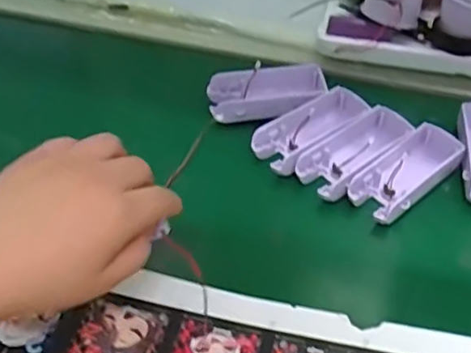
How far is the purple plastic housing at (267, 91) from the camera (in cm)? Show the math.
Edges: (209, 100), (326, 85)
Physical span ~ 11.3 cm
Span in the image = sqrt((326 - 209)**2 + (100 - 85)**2) = 118 px
Focal length ~ 600 px
Depth = focal length * physical span / span in the image = 600 * 11.3 / 118 = 57.5 cm
